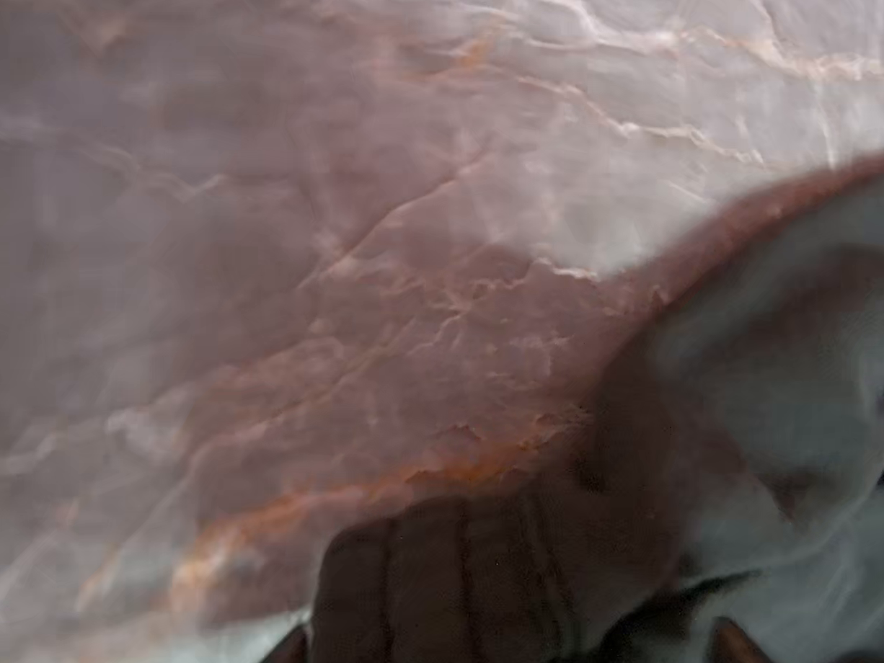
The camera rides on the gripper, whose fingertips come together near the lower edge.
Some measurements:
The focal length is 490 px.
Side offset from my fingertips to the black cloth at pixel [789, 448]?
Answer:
Right 0.071m
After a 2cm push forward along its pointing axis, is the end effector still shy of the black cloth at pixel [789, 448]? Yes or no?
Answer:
Yes
